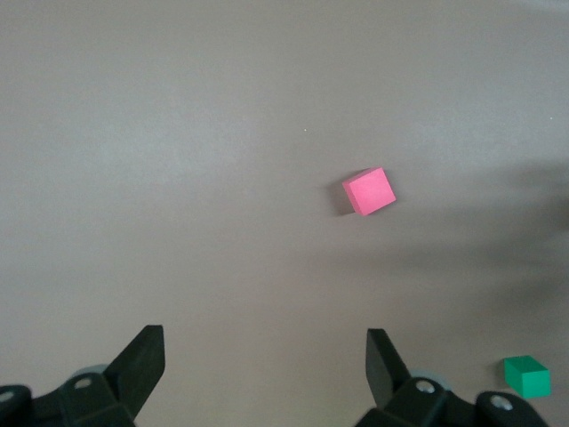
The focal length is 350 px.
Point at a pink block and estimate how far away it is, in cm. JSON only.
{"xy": [368, 189], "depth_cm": 55.3}
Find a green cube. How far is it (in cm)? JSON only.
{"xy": [528, 378], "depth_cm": 60.8}
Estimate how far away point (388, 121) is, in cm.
59.8
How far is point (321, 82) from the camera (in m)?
0.59
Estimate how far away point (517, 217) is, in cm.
62.2
